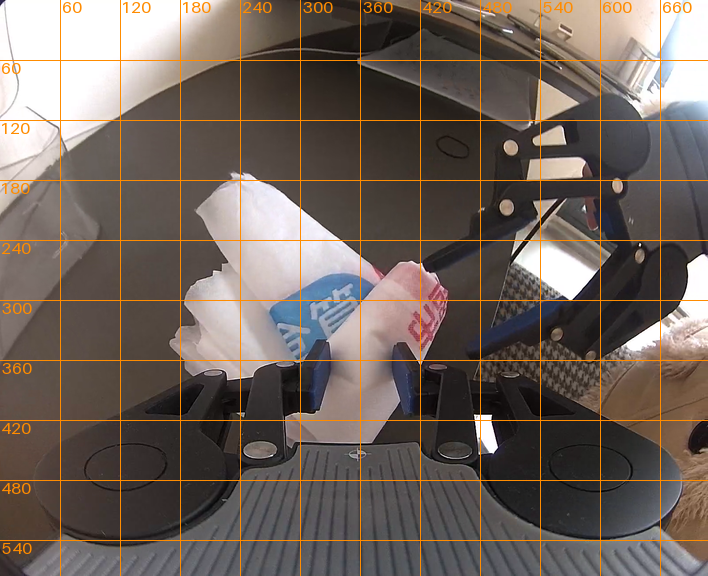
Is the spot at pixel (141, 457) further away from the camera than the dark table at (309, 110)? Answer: Nope
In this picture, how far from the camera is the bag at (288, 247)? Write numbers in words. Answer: Seven inches
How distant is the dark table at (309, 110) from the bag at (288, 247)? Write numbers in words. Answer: Eleven inches
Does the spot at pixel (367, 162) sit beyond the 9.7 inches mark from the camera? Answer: Yep
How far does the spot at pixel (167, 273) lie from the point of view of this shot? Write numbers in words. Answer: Eight inches
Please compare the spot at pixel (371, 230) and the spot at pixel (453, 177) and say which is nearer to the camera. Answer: The spot at pixel (371, 230)
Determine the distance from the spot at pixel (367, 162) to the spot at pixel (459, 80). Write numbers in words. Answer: Fourteen inches
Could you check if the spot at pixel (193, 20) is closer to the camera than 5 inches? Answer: Nope
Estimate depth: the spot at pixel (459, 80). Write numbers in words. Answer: Twenty inches
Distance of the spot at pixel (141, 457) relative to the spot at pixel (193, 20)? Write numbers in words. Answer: Nineteen inches
